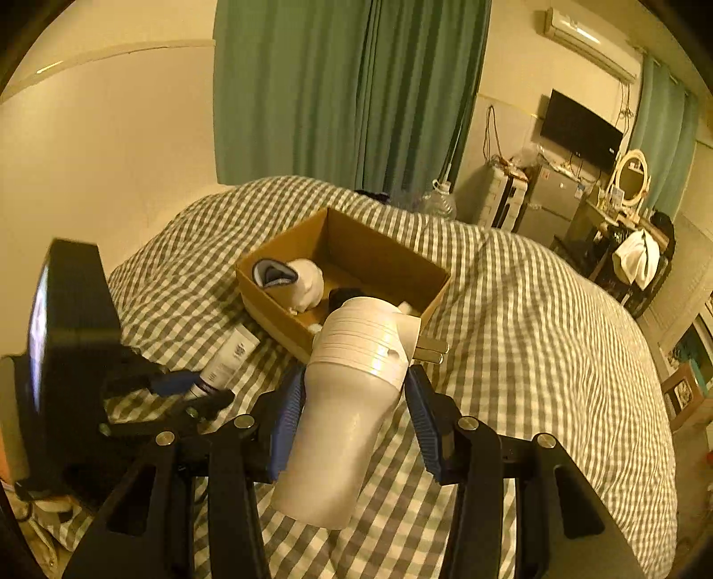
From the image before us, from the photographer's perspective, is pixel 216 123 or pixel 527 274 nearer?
pixel 527 274

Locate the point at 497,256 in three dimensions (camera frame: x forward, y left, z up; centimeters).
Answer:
(45.1, -25.9, 7.8)

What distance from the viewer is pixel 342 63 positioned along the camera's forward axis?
1362mm

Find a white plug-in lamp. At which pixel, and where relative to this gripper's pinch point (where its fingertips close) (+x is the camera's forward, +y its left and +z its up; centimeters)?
[352, 401], offset (-3.1, 0.3, -0.2)

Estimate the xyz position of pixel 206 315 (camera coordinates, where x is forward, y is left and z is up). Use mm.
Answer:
(321, 196, -22)

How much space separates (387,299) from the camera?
0.447 meters

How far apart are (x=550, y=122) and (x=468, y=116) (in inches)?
26.66

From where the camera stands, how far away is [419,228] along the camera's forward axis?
1.674 feet

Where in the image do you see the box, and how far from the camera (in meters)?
[267,307], 0.308 meters

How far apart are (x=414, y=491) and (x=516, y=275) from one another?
37.7 cm

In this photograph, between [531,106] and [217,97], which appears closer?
[217,97]

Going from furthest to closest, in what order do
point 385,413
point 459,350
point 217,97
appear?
point 217,97 → point 459,350 → point 385,413

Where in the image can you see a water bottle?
[438,201]

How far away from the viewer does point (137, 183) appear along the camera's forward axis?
0.518 meters

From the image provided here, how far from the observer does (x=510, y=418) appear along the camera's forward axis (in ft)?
0.677

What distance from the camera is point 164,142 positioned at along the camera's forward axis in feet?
1.811

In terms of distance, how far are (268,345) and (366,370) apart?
30.2 cm

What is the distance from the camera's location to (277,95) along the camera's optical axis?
0.989 metres

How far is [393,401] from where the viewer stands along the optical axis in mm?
106

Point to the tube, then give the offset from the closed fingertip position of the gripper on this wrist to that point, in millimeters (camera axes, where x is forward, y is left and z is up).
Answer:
(226,360), offset (53, 96, -9)

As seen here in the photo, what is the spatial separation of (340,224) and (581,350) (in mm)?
431
